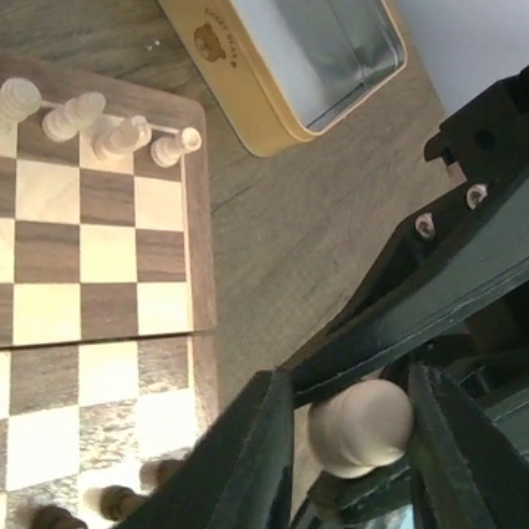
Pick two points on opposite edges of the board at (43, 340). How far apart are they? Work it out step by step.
Physical span ≈ 21.0 cm
Opposite edges: (43, 64), (43, 504)
Span in the image = 504 − 64 = 440 px
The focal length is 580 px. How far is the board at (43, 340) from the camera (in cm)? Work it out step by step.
Depth = focal length × physical span / span in the image = 580 × 21.0 / 440 = 27.7 cm
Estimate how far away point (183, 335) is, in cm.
32.2
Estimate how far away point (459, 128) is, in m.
0.166
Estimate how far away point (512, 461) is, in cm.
6.1
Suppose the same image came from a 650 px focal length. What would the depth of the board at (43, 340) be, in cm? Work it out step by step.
Depth = focal length × physical span / span in the image = 650 × 21.0 / 440 = 31.0 cm
